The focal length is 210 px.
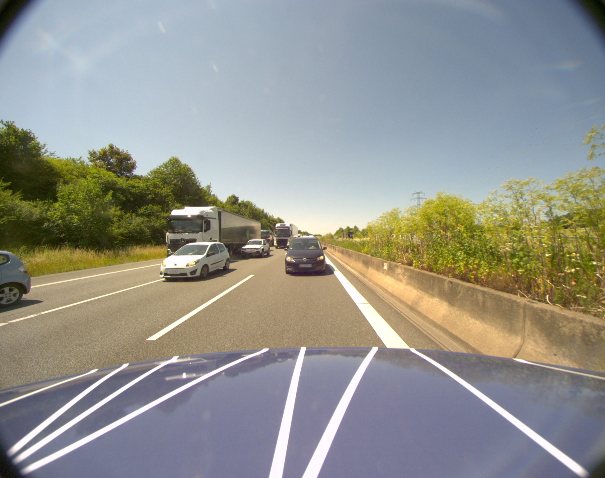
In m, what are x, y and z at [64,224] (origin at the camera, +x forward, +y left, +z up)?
(15.85, 17.85, 1.27)

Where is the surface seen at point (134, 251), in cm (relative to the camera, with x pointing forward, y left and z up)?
(1695, 1349, -83)

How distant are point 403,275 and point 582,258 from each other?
337cm

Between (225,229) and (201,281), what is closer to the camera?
(201,281)

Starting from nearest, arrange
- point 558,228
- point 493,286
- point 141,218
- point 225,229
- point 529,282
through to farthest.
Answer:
point 558,228 < point 529,282 < point 493,286 < point 225,229 < point 141,218

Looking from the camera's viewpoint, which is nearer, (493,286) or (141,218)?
(493,286)

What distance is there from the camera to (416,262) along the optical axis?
494 cm

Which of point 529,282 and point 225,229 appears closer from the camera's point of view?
point 529,282

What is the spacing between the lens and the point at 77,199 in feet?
50.8

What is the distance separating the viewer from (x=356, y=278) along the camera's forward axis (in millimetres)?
8976

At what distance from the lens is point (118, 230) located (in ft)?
64.5

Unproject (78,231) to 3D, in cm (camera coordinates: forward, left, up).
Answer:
(1589, 1686, 75)

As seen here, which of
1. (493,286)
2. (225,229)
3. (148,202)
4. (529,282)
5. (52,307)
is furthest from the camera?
(148,202)

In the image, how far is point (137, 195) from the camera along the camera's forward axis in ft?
82.6

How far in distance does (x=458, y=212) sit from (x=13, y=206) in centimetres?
2436

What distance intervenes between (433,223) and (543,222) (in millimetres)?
2255

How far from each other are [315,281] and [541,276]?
6.13m

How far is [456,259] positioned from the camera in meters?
3.61

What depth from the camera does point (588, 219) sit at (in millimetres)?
1925

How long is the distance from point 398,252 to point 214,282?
6.84 metres

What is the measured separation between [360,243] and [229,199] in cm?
6053

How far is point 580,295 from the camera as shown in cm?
226

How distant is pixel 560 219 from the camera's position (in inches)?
97.4
